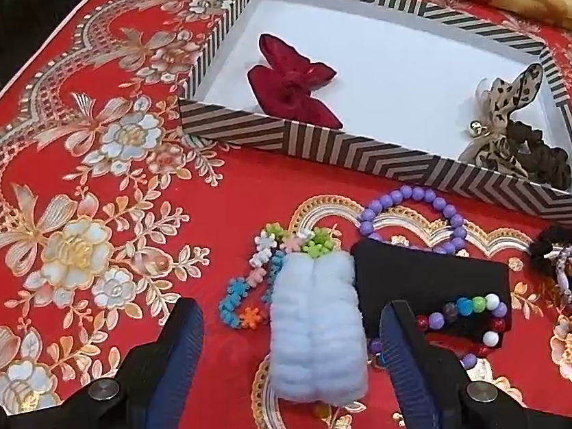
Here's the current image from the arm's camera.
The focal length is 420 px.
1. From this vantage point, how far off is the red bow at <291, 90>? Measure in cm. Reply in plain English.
The range from the camera to the red bow at <291, 90> is 30.6 cm.
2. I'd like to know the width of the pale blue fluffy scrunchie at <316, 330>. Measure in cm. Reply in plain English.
The span of the pale blue fluffy scrunchie at <316, 330> from edge to edge is 4.6 cm.
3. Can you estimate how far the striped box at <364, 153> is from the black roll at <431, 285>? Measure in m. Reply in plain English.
The estimated distance from the striped box at <364, 153> to the black roll at <431, 285> is 0.101 m.
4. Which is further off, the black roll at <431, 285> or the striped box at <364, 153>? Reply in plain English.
Between the black roll at <431, 285> and the striped box at <364, 153>, the one lying at greater depth is the striped box.
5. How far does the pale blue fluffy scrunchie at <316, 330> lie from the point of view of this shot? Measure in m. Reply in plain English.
The depth of the pale blue fluffy scrunchie at <316, 330> is 0.200 m.
